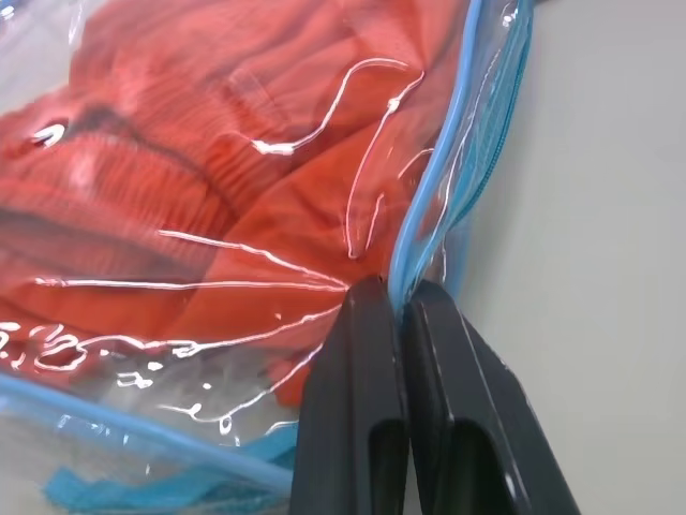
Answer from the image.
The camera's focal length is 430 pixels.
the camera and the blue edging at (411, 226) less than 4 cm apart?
No.
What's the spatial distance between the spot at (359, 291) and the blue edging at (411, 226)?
Roughly 1.9 cm.
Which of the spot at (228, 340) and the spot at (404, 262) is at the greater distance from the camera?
The spot at (228, 340).
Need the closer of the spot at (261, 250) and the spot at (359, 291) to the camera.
The spot at (359, 291).
